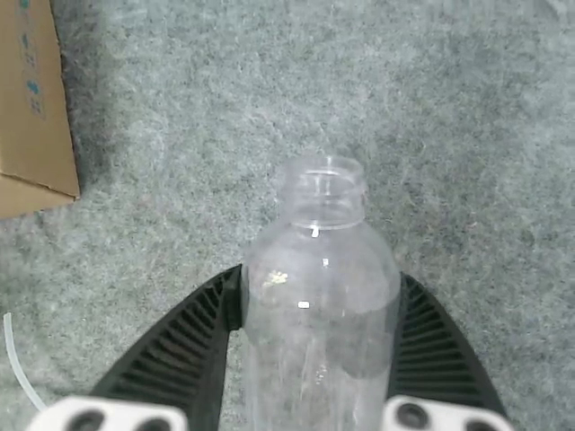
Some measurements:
Looking through the camera, the surface at (380, 210) is about 0.20 metres away.
The surface at (255, 55) has a depth from the camera of 0.22 metres.
The camera sees the surface at (96, 81) at a depth of 0.22 metres.
In this image, the depth of the surface at (239, 185) is roughly 0.21 metres.
As far as I can tell, the surface at (423, 222) is 0.20 metres from the camera.
The estimated depth of the surface at (288, 158) from the camera is 0.21 metres.
